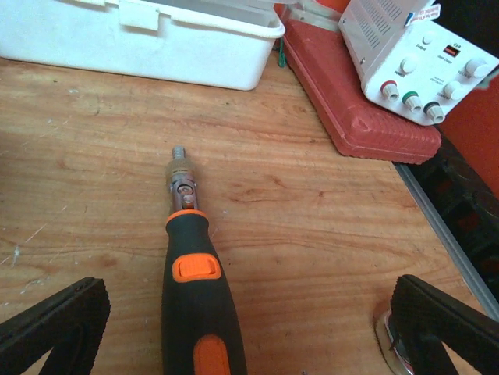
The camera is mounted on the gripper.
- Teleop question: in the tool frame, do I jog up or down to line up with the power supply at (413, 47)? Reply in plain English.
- Go up.
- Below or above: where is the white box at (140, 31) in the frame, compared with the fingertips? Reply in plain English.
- The white box at (140, 31) appears above the fingertips in the frame.
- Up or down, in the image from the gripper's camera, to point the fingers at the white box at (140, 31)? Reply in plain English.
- Up, in its own frame.
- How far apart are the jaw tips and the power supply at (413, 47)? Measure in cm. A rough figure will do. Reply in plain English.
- 26 cm away.
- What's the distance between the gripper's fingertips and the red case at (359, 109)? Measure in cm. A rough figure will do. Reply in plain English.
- 24 cm.
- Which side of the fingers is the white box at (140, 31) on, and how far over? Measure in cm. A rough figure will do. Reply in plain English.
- 10 cm left or so.
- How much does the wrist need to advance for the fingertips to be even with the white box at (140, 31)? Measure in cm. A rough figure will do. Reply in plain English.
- Close to 22 cm.
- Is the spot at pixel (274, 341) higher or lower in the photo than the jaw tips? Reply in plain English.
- The spot at pixel (274, 341) is lower in the photo.
